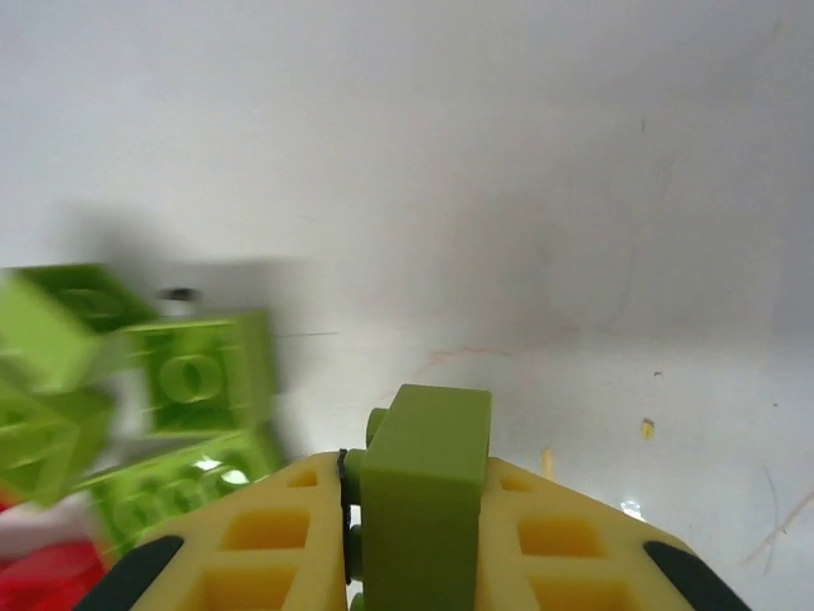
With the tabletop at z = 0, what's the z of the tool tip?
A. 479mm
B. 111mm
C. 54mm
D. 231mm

C. 54mm

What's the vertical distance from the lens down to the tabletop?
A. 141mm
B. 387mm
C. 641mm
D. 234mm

A. 141mm

